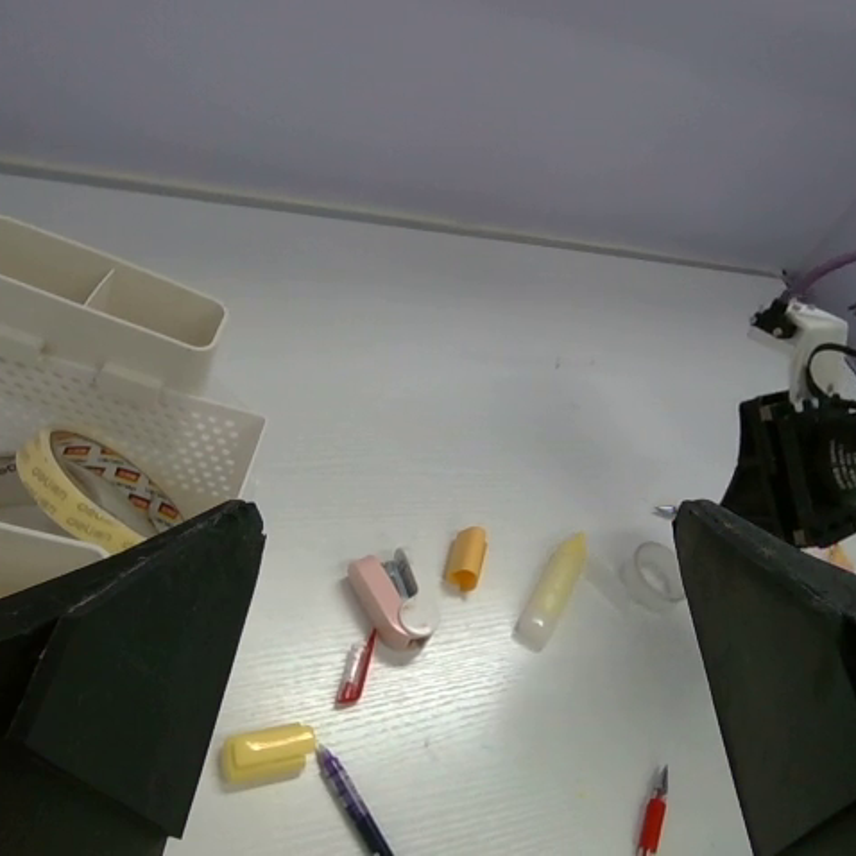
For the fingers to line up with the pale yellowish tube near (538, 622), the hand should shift 4 centimetres right.
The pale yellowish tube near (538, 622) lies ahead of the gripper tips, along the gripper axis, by 12 centimetres.
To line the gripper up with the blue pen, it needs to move 8 centimetres left.
